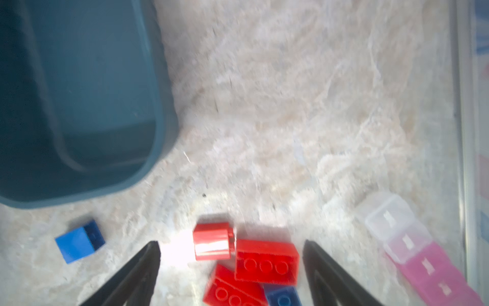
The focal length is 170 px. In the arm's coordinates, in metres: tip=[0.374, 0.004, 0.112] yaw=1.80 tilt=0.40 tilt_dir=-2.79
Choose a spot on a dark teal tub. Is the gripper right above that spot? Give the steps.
Dark teal tub: pixel (89, 123)
Going straight down, the gripper lands at: (234, 194)
Offset right in the picture ≈ -0.157 m
Offset up in the picture ≈ 0.074 m
Picture right, in the arm's axes = (cos(yaw), sin(yaw)) = (cos(1.80), sin(1.80)) = (-0.227, 0.974)
Picture up, in the arm's axes = (-sin(yaw), cos(yaw)) = (-0.974, -0.227)
Move = offset right × picture right + offset up × picture up = -0.157 × (-0.227, 0.974) + 0.074 × (-0.974, -0.227) = (-0.036, -0.170) m
New position = tip + move = (0.374, 0.004) + (-0.036, -0.170) = (0.338, -0.166) m
Length of the move = √((-0.036)² + (-0.170)²) = 0.174 m
Lined up (within 0.02 m)? 0.174 ≥ 0.02, so no
